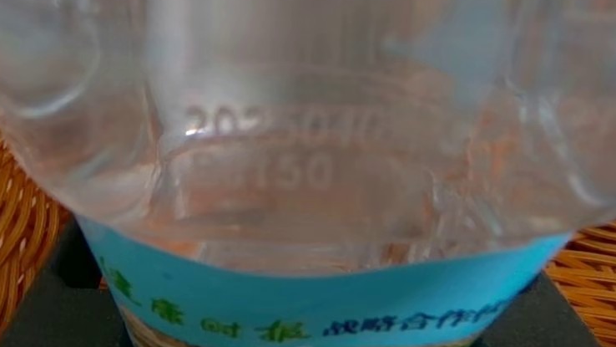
* **lens-to-point (12, 194) distance:** 6 inches.
* **point (16, 220) range from camera:** 6 inches.
* **lens-to-point (24, 237) distance:** 6 inches.
* **farther of point (587, 297) and point (35, 214):** Point (587, 297).
* **dist point (35, 214) to point (587, 297):** 8 inches.
